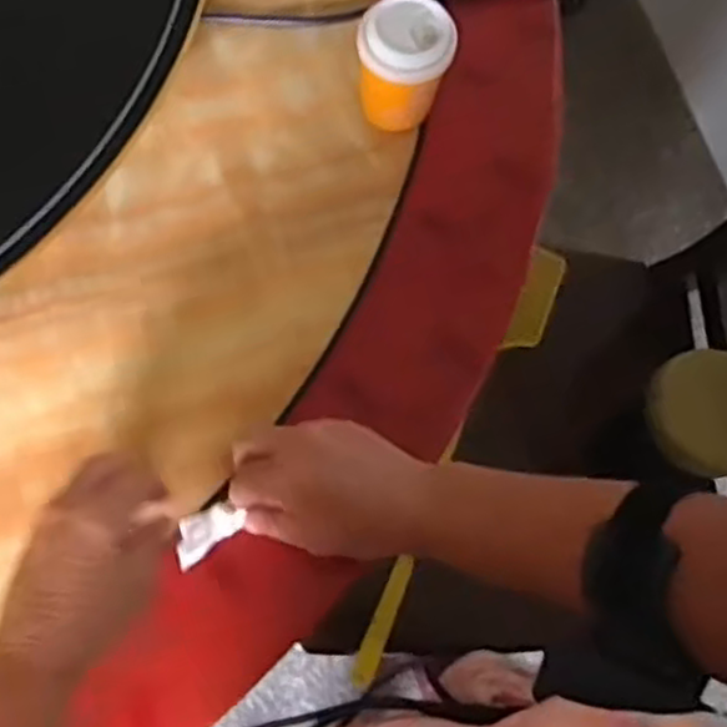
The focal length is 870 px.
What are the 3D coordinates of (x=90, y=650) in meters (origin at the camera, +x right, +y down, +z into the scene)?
(-0.125, 0.130, 0.388)

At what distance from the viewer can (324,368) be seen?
0.538 metres

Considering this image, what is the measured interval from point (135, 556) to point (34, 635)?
0.195 feet

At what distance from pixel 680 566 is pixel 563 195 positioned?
1.181 m

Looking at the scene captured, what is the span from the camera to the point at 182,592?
482 millimetres

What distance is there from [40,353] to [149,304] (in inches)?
2.89

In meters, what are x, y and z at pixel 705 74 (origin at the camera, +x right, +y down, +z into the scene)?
(0.535, -0.462, 1.452)

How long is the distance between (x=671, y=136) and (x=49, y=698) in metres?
1.420

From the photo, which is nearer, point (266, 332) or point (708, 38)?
point (266, 332)

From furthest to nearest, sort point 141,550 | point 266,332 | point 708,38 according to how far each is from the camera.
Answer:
point 708,38 > point 266,332 > point 141,550

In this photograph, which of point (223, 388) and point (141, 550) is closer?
point (141, 550)

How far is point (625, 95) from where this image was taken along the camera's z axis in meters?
1.522

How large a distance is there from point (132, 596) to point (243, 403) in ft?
0.476

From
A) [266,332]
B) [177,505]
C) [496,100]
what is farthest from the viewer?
[496,100]

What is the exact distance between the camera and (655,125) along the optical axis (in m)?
1.526

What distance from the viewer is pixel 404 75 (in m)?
0.537

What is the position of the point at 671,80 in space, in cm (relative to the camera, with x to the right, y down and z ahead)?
(50.2, -47.1, 150.7)

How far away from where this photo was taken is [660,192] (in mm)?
1529

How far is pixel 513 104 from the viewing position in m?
0.606

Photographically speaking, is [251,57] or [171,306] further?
[251,57]

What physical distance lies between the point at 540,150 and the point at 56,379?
0.349 meters

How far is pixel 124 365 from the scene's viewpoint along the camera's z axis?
526 millimetres

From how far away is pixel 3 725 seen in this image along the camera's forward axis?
1.177ft
